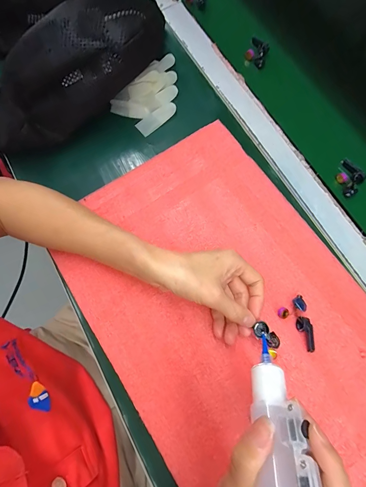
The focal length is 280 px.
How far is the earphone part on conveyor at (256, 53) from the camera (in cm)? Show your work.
Endpoints: (256, 36), (245, 64)
Actual size ≈ 4.3 cm
Size in the image = √((256 - 245)² + (64 - 36)²) = 30 px
Distance from the camera = focal length × actual size / size in the image = 280 × 4.3 / 30 = 40.1 cm
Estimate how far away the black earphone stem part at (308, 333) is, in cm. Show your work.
Endpoints: (298, 316), (314, 351)
Actual size ≈ 4.0 cm
Size in the image = √((314 - 298)² + (351 - 316)²) = 38 px
Distance from the camera = focal length × actual size / size in the image = 280 × 4.0 / 38 = 29.5 cm
